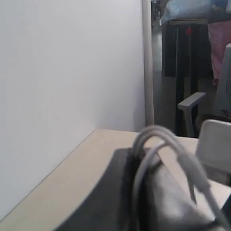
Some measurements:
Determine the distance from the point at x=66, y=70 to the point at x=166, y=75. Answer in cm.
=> About 278.6 centimeters.
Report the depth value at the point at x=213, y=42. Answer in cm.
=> It's roughly 302.7 centimeters from the lens.
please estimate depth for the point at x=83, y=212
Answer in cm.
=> About 7.8 centimeters.
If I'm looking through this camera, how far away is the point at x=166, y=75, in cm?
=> Looks like 346.7 centimeters.
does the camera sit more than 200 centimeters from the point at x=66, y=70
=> Nope
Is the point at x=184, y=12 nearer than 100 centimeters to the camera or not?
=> Nope
